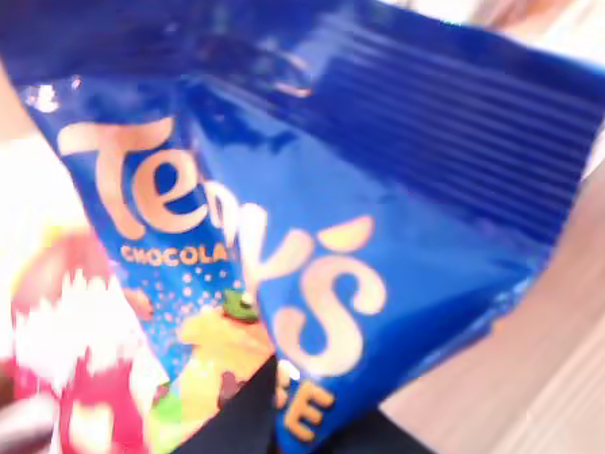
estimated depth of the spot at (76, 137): 11.5 cm
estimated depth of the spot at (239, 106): 10.4 cm
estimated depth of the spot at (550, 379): 27.3 cm
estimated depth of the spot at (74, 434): 26.3 cm
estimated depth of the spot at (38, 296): 25.9 cm
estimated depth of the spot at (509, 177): 8.2 cm
